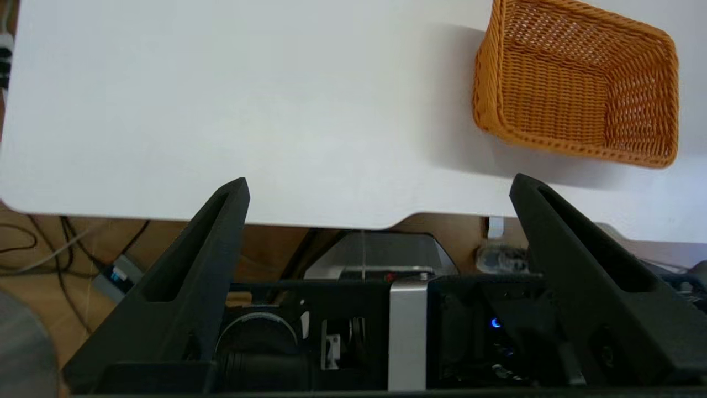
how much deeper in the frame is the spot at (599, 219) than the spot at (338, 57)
103 millimeters
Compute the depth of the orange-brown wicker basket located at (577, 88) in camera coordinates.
522 millimeters
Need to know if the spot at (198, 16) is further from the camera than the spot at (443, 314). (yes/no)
no
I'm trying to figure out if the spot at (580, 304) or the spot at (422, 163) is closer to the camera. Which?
the spot at (580, 304)
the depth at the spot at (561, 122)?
513 millimeters
